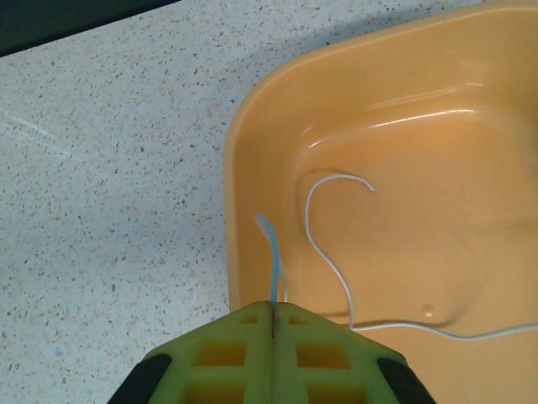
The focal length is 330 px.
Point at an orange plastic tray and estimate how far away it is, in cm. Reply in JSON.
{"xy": [421, 108], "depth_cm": 18.4}
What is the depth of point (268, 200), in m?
0.176
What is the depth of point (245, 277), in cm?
13.9
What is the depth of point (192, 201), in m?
0.228
